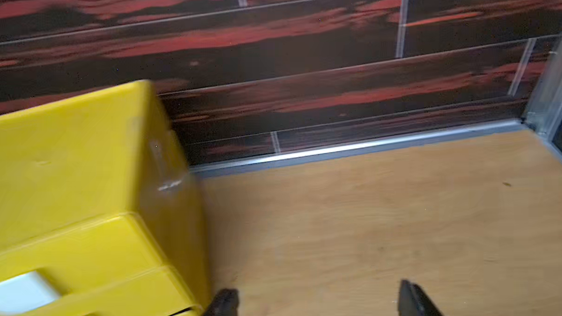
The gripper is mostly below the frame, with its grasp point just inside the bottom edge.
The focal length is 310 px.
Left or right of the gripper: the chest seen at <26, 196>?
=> left
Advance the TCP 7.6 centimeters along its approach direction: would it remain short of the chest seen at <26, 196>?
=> yes
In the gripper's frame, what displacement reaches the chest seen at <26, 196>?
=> 23.7 centimeters to the left, 7.7 centimeters down and 14.2 centimeters forward
